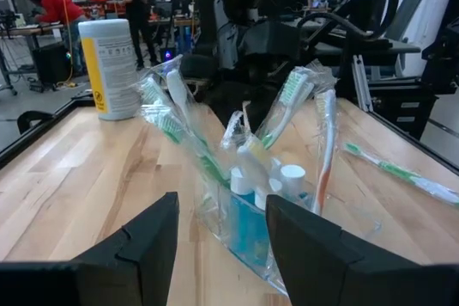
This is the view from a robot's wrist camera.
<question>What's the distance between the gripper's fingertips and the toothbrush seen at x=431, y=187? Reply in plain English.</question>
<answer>The toothbrush seen at x=431, y=187 is 40.3 centimetres away.</answer>
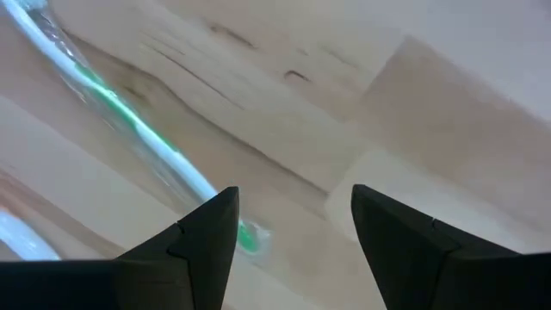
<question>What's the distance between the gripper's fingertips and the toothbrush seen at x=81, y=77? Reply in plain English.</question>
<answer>The toothbrush seen at x=81, y=77 is 12.9 centimetres away.</answer>
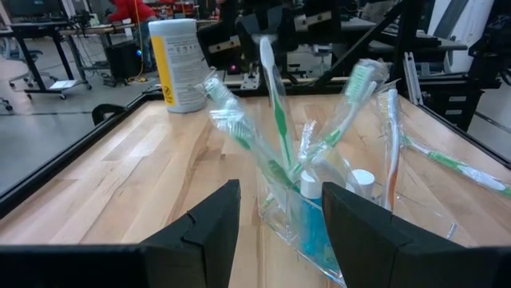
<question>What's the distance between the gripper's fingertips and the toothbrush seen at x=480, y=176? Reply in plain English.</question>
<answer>The toothbrush seen at x=480, y=176 is 39.7 centimetres away.</answer>
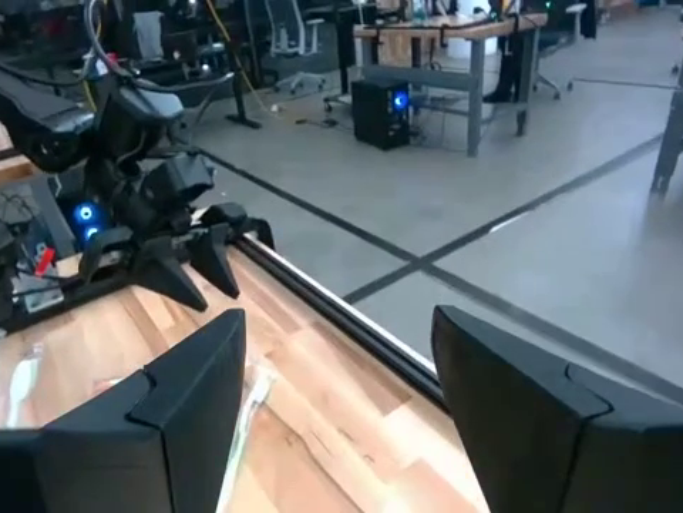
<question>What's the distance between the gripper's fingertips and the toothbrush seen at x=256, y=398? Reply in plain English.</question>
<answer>The toothbrush seen at x=256, y=398 is 42.5 centimetres away.</answer>
